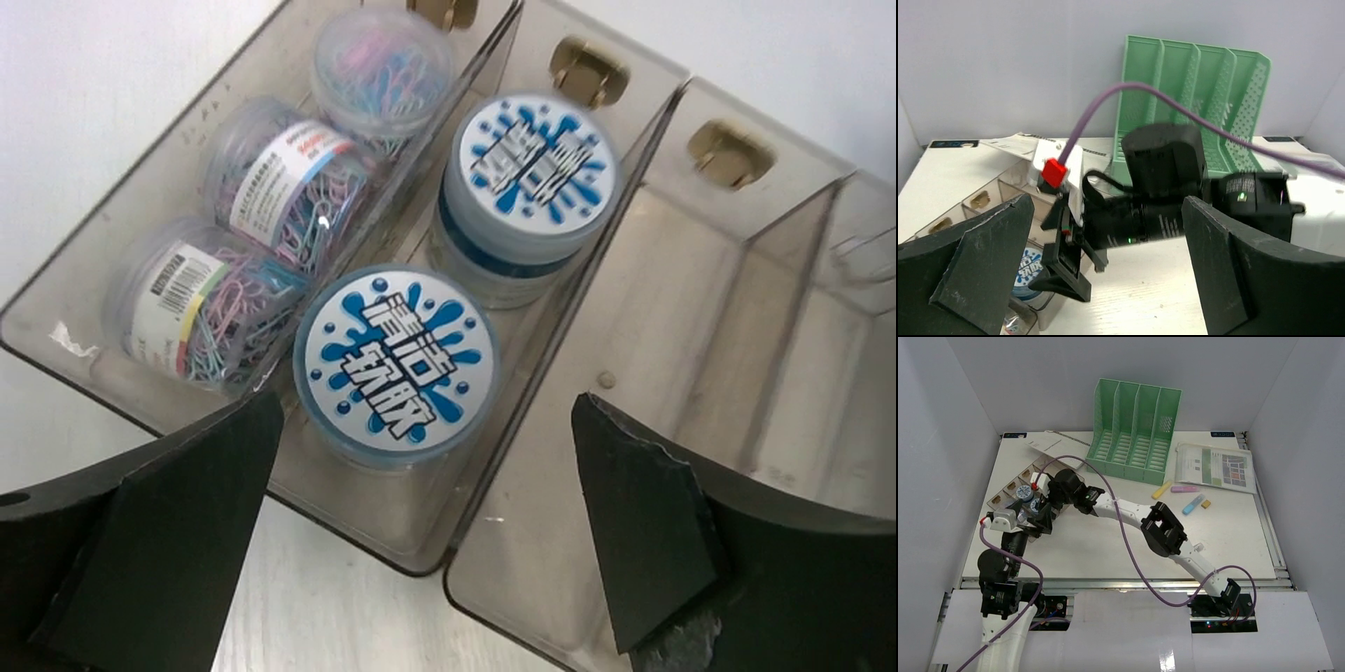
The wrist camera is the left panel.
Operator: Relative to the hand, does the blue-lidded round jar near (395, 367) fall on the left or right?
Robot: Left.
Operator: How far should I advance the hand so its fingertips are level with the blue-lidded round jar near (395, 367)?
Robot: 1.9 cm.
